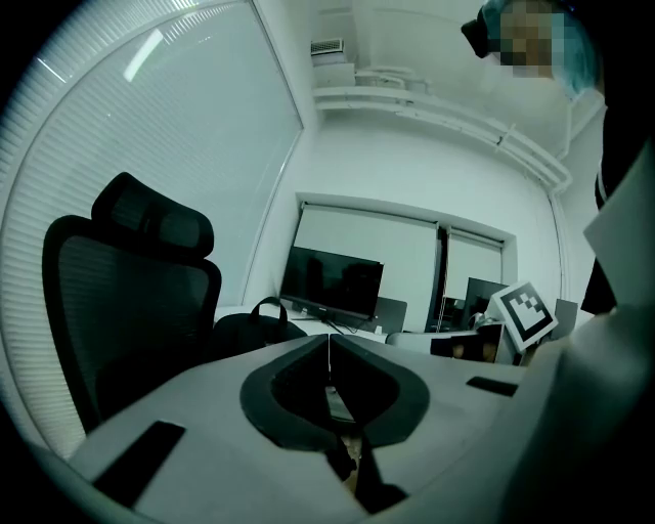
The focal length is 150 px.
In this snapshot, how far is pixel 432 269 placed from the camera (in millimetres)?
1244

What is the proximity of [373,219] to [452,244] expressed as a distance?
0.86 meters

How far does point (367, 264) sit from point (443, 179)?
1259 mm

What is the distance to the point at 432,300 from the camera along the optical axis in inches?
49.56

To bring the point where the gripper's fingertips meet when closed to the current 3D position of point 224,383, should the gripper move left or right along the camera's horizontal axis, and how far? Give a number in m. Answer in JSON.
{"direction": "left", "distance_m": 0.050}

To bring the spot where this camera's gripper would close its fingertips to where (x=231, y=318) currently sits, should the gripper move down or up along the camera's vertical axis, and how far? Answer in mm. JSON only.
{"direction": "down", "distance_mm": 109}

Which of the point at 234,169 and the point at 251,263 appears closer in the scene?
the point at 234,169

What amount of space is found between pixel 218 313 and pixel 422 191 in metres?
1.82

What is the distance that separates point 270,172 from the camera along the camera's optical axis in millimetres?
1048

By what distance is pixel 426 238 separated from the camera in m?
1.31

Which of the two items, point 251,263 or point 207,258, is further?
point 251,263

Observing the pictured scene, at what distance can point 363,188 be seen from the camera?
52.75 inches

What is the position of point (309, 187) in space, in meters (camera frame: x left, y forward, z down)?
(0.182, 1.434, -0.709)

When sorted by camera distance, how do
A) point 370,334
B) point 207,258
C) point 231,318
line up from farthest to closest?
1. point 370,334
2. point 207,258
3. point 231,318

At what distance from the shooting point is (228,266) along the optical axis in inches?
33.50

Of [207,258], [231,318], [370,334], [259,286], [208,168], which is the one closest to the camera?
[231,318]

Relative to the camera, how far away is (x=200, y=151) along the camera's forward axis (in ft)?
1.66

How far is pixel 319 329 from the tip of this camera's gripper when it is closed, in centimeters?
87.7

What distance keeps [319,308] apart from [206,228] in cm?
79.6

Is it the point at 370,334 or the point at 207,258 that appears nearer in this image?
the point at 207,258

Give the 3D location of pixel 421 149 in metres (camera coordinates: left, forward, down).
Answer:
(-1.033, 1.353, -1.223)

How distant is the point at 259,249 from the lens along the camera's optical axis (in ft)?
3.56

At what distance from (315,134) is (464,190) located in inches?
68.74

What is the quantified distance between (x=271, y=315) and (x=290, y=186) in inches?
43.59

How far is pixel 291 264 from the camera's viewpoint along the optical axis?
1074mm

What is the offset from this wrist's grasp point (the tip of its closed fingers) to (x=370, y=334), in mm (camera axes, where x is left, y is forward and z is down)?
(-294, 898, 472)

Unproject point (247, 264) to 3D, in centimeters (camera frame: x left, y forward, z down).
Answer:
(56.4, 100.7, 3.3)
